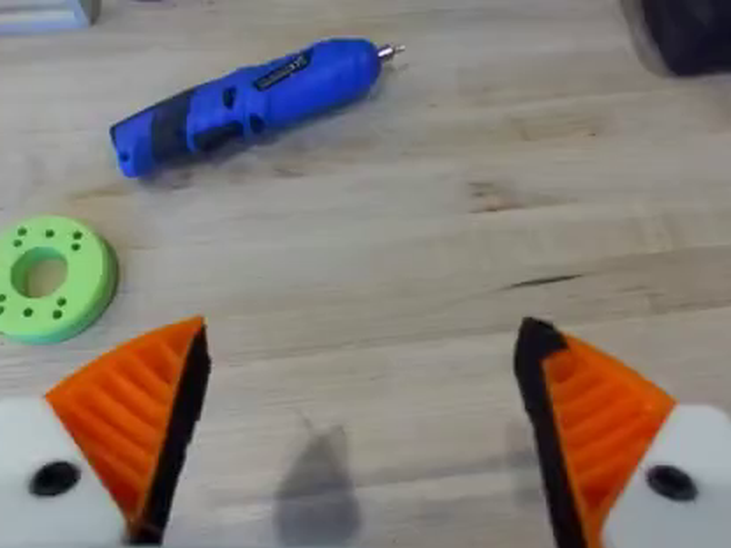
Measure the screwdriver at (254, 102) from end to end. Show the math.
Real size ~ 22.1 cm
Opposite edges: (115, 150), (393, 55)
Apparent size = sqrt((393 - 115)**2 + (150 - 55)**2) = 294 px
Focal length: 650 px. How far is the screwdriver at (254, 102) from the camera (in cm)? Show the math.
Depth = focal length * real size / apparent size = 650 * 22.1 / 294 = 48.9 cm
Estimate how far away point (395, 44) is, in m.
0.520
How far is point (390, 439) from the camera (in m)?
0.407
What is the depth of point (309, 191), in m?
0.472
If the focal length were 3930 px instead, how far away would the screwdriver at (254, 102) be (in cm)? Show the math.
Depth = focal length * real size / apparent size = 3930 * 22.1 / 294 = 295.4 cm
